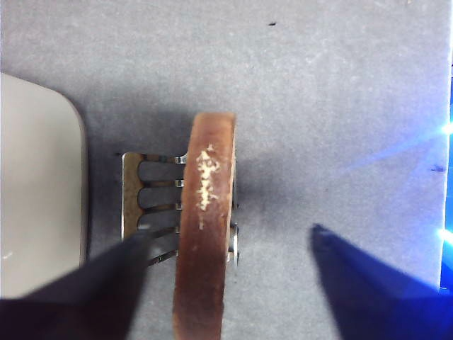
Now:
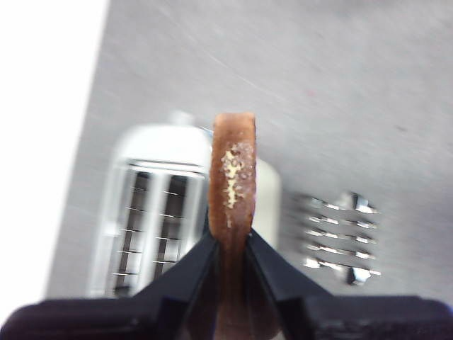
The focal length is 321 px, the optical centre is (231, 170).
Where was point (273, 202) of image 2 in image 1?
[69, 166]
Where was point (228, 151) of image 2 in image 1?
moved
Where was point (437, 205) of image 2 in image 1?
[325, 144]
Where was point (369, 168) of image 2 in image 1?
[225, 93]
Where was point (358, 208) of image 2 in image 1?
hidden
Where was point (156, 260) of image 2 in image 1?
out of view
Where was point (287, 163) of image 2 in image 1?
[99, 95]
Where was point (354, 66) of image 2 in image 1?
out of view
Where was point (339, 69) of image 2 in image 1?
out of view
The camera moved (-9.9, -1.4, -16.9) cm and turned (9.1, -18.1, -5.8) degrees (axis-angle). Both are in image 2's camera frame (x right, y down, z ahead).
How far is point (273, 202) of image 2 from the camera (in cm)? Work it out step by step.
Match in image 1: (69, 166)
Lens distortion: small
Corrected for the turn = (69, 166) rotated by (-9.1, 18.1, 5.8) degrees = (180, 205)
Disparity in x = 180 - 273 = -93 px
Pixels from centre = 180 - 231 = -51 px
Depth = (focal length · move right - pixels from centre · move ahead) / disparity = (321 · (-9.9) - (-51) · (-16.9)) / (-93) = (-3177.9 - 861.9) / (-93) = -4039.8 / (-93) = 43.4 cm
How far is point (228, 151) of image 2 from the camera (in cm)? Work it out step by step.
Match in image 1: it moved, so can't triangulate
Estimated depth ≈ 11.1 cm
